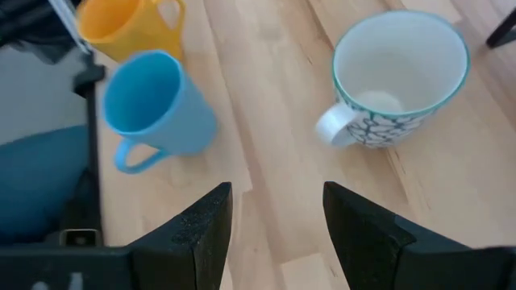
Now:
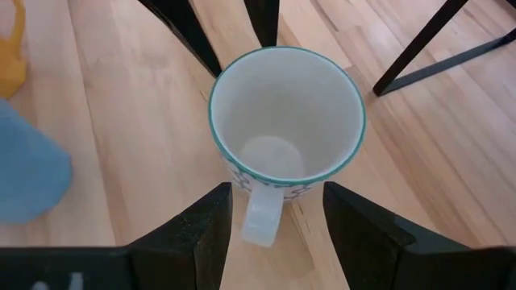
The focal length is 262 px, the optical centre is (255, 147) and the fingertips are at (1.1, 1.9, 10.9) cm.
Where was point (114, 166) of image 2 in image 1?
[244, 117]
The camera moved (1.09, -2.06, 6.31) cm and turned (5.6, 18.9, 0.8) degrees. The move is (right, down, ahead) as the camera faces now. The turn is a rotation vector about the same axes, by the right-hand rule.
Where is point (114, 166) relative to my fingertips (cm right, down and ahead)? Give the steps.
Same point in image 1: (244, 117)
Lens distortion: small
Corrected for the turn = (244, 117) rotated by (-5.6, -18.9, -0.8) degrees = (153, 143)
Shift in x = 153 − 114 = 39 px
Pixels from centre = 153 − 255 = -102 px
Depth = (focal length × move right − pixels from centre × move ahead) ÷ shift = (262 × 1.09 − (-102) × 6.31) ÷ 39 = (285.58 − (-643.62)) ÷ 39 = 929.2 ÷ 39 = 23.8 cm
Right of the camera ≈ -13.0 cm
Down from the camera ≈ 1.7 cm
From the fingertips = (right, down, depth) − fingertips = (-13.0, 1.7, 23.8) − (1.1, 1.9, 10.9) = (-14.1, -0.2, 12.9) cm
Is that point where the fingertips would close? no
